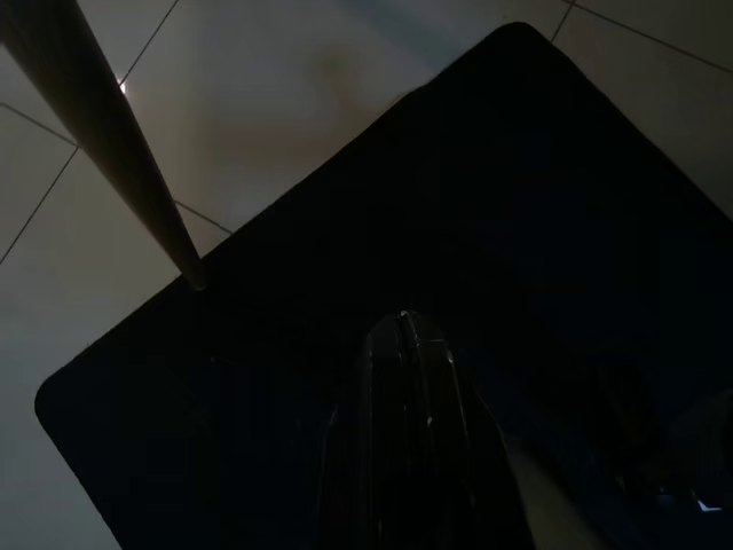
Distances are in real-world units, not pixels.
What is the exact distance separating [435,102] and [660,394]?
55.6 cm

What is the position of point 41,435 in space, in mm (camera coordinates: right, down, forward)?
(-492, 240, 694)

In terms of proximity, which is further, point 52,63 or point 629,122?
point 629,122

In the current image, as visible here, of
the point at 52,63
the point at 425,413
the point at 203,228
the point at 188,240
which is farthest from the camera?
the point at 203,228

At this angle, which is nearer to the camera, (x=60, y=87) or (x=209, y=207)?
(x=60, y=87)

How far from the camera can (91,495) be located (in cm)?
67.1

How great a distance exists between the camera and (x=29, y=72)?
28.3 centimetres

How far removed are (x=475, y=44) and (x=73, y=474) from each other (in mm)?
924

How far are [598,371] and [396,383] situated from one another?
0.677 meters

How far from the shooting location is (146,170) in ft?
1.307

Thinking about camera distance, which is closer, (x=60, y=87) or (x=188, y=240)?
(x=60, y=87)

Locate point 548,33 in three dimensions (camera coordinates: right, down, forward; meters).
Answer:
(0.294, -0.403, 0.782)

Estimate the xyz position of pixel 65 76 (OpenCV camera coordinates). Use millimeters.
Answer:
(-189, -122, 288)

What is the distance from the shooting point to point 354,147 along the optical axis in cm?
76.4

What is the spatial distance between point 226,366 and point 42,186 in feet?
1.469

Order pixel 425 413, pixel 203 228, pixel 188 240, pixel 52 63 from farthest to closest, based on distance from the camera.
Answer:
1. pixel 203 228
2. pixel 188 240
3. pixel 52 63
4. pixel 425 413

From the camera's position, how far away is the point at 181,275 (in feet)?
2.395

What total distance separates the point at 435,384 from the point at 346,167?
0.714 m

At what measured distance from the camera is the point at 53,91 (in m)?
0.294

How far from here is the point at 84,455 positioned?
68.3cm

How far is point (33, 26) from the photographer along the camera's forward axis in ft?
0.840

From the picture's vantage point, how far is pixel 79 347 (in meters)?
0.724

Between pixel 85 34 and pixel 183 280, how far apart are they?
48.4 centimetres
